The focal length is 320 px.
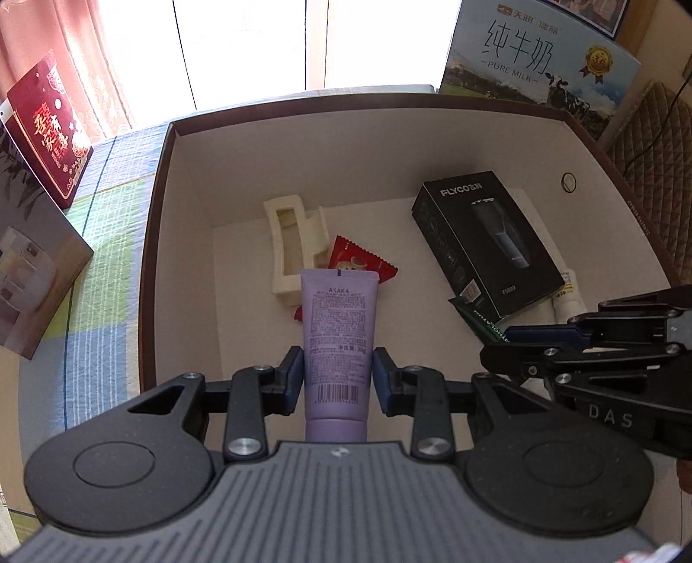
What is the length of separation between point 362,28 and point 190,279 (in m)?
1.458

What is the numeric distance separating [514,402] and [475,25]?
0.397 metres

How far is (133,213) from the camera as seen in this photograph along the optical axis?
0.276 metres

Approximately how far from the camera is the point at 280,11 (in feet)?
3.325

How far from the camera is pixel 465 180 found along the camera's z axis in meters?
0.256

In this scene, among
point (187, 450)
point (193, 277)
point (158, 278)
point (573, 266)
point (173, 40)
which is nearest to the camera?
point (187, 450)

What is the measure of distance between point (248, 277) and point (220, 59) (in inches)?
53.87

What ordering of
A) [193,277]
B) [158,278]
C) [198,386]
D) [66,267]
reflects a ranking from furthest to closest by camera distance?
[66,267] > [193,277] > [158,278] > [198,386]

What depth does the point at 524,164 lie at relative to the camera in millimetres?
276

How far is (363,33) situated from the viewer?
1146 millimetres

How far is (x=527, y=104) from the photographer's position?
0.714 ft

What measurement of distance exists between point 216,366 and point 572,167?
35.3 centimetres

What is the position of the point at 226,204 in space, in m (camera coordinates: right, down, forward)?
(-0.092, -0.057, 0.245)

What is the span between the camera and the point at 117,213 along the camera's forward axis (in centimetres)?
27.5

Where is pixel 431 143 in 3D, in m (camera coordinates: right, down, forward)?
(0.074, -0.106, 0.237)

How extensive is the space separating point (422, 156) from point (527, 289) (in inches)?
5.32

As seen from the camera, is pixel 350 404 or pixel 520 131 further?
pixel 520 131

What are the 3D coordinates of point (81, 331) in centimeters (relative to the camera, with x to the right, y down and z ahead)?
(-22.8, 4.9, 21.4)

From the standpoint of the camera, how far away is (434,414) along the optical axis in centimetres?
7.3

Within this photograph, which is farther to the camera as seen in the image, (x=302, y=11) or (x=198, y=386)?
(x=302, y=11)

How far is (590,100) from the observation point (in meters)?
0.297

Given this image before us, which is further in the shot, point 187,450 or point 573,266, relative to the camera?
point 573,266

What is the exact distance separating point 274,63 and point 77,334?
1.459 meters
